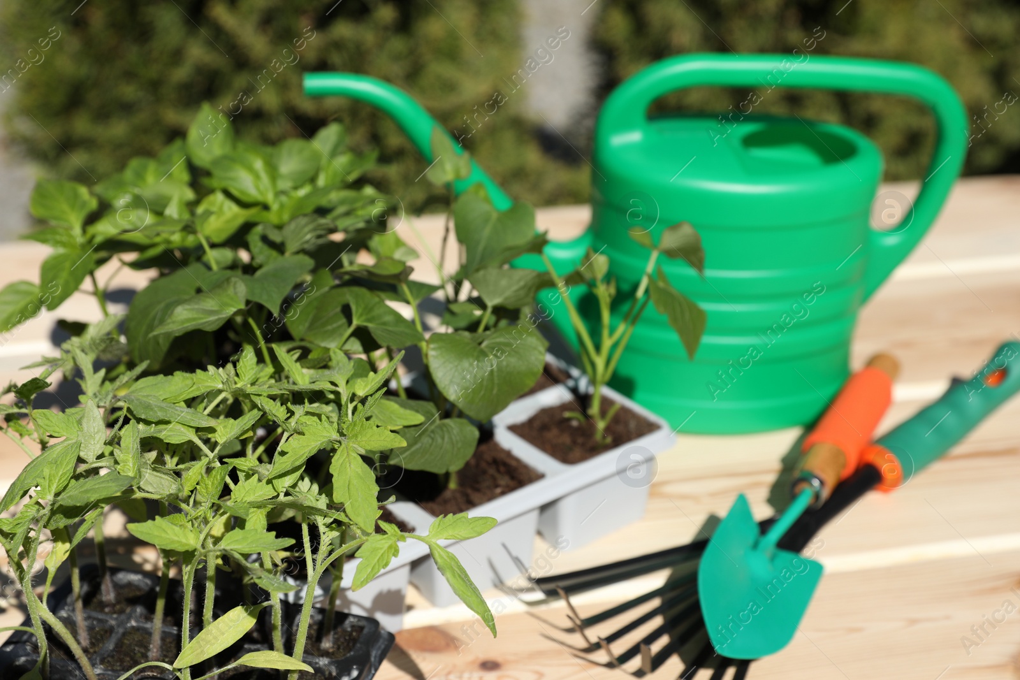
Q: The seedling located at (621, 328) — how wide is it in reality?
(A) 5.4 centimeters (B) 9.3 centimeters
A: (B) 9.3 centimeters
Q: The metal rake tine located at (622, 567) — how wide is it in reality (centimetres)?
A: 0.6 centimeters
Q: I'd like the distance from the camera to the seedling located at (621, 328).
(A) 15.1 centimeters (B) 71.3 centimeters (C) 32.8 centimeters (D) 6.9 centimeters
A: (B) 71.3 centimeters
